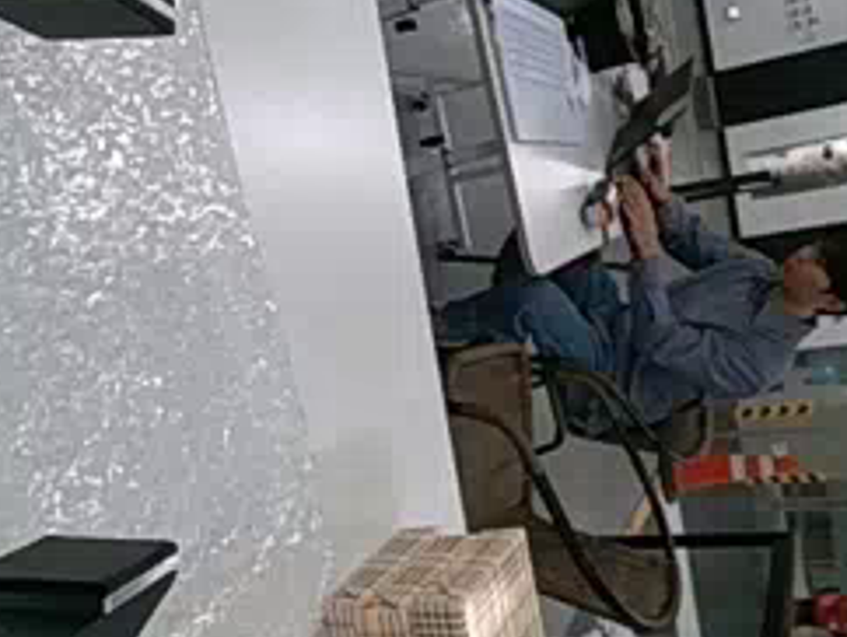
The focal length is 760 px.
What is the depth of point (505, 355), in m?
1.679
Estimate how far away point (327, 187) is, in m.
0.506
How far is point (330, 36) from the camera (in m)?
0.535
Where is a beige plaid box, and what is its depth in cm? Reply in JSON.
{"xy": [432, 610], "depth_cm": 40.8}
